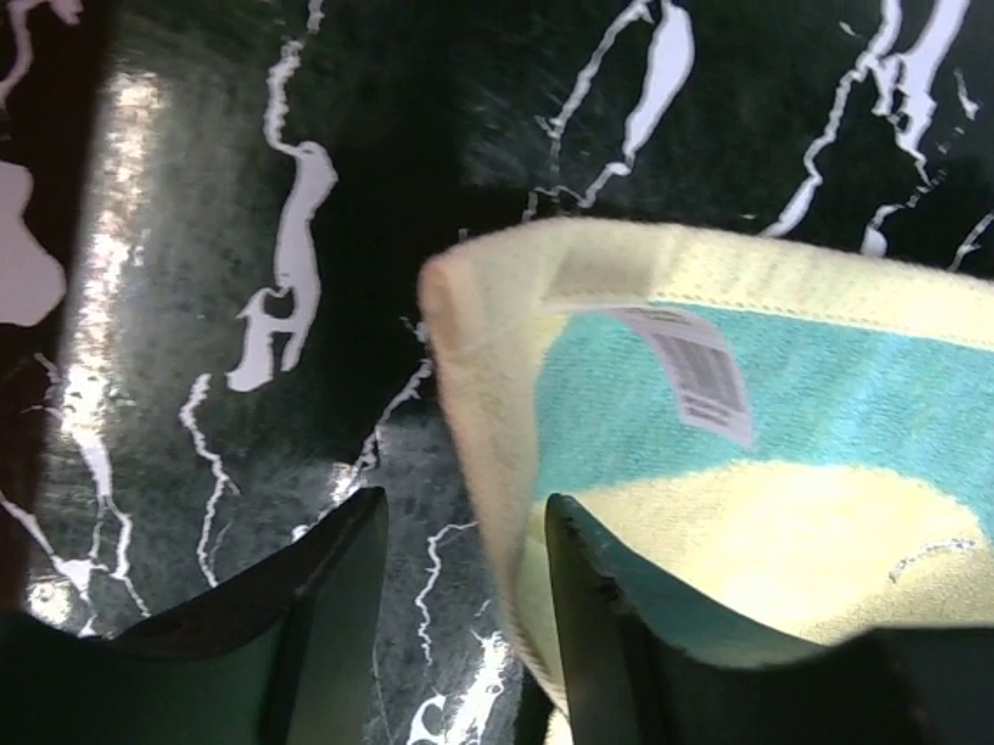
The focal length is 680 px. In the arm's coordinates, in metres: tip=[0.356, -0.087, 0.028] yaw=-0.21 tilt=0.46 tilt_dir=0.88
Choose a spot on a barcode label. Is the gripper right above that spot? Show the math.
Barcode label: at (692, 350)
Spot straight below the gripper: (450, 473)
Gap right in the image ≈ 0.057 m
Gap up in the image ≈ 0.031 m
Image right, in the arm's axes = (cos(yaw), sin(yaw)) = (cos(-0.21), sin(-0.21)) = (0.978, -0.208)
Image up, in the arm's axes = (-sin(yaw), cos(yaw)) = (0.208, 0.978)
Move = gap right * image right + gap up * image up = 0.057 * (0.978, -0.208) + 0.031 * (0.208, 0.978) = (0.062, 0.018) m
Goal = tip + move = (0.356, -0.087) + (0.062, 0.018) = (0.418, -0.069) m
Distance to move = sqrt(0.062^2 + 0.018^2) = 0.065 m
Lined up (within 0.02 m)? 0.065 >= 0.02, so no
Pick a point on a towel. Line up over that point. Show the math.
Towel: at (793, 420)
Spot straight below the gripper: (450, 473)
Gap right in the image ≈ 0.089 m
Gap up in the image ≈ 0.010 m
Image right, in the arm's axes = (cos(yaw), sin(yaw)) = (cos(-0.21), sin(-0.21)) = (0.978, -0.208)
Image up, in the arm's axes = (-sin(yaw), cos(yaw)) = (0.208, 0.978)
Move = gap right * image right + gap up * image up = 0.089 * (0.978, -0.208) + 0.010 * (0.208, 0.978) = (0.089, -0.009) m
Goal = tip + move = (0.356, -0.087) + (0.089, -0.009) = (0.445, -0.096) m
Distance to move = sqrt(0.089^2 + (-0.009)^2) = 0.089 m
Lined up before moving (within 0.02 m)? 0.089 >= 0.02, so no
